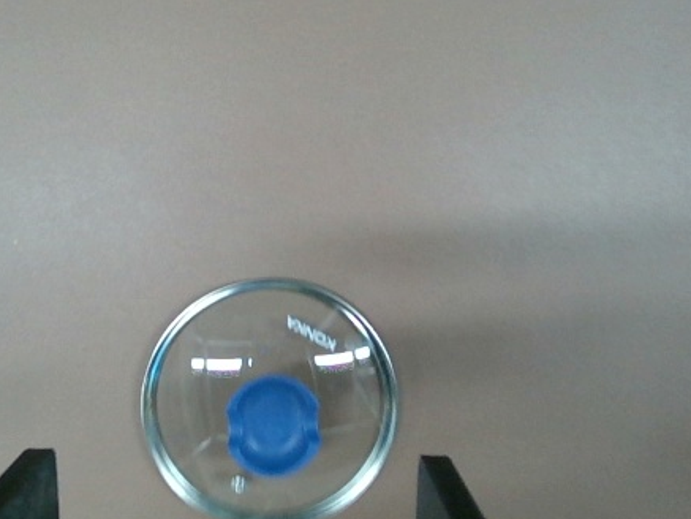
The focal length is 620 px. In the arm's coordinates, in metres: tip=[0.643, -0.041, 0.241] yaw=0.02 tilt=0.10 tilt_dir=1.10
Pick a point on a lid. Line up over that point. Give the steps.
Lid: at (269, 402)
Going straight down, the gripper lands at: (246, 349)
Offset right in the picture ~ 0.015 m
Offset up in the picture ~ -0.023 m
Picture right, in the arm's axes = (cos(yaw), sin(yaw)) = (cos(0.02), sin(0.02)) = (1.000, 0.020)
Picture up, in the arm's axes = (-sin(yaw), cos(yaw)) = (-0.020, 1.000)
Move = offset right * picture right + offset up * picture up = 0.015 * (1.000, 0.020) + (-0.023) * (-0.020, 1.000) = (0.015, -0.023) m
New position = tip + move = (0.643, -0.041) + (0.015, -0.023) = (0.658, -0.064) m
Distance to move = sqrt(0.015**2 + (-0.023)**2) = 0.027 m
Lined up already (within 0.02 m)? 0.027 >= 0.02, so no
